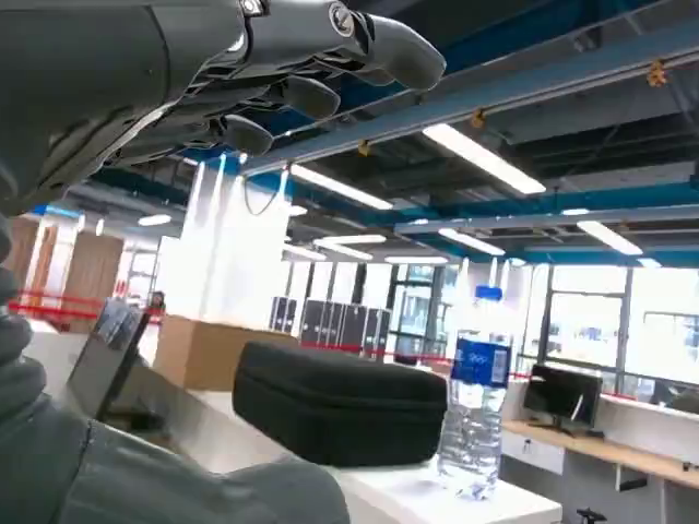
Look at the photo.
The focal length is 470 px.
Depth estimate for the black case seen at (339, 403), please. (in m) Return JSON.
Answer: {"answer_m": 0.517}
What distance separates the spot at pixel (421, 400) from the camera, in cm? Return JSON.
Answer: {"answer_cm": 56.4}
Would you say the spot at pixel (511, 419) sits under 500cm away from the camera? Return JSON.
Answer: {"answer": true}
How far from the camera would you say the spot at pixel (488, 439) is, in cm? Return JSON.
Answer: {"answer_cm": 49.2}
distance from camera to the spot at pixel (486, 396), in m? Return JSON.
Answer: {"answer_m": 0.492}
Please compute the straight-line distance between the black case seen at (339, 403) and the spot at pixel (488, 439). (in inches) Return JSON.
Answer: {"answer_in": 6.4}
